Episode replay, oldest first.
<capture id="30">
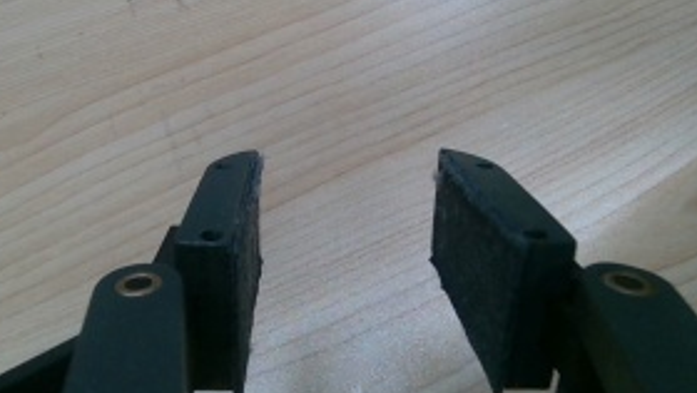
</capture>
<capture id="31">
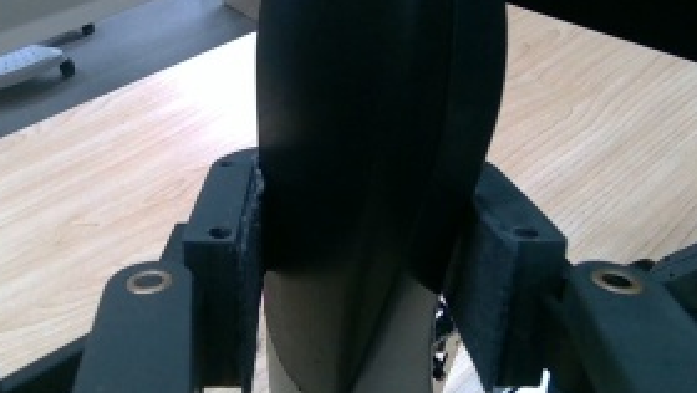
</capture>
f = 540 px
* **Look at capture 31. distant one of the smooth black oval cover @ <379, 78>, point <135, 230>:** point <135, 230>
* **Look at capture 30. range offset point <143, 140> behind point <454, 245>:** 83 millimeters
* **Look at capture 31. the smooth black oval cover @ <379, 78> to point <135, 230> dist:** 350 millimeters
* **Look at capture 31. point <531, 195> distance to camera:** 384 millimeters
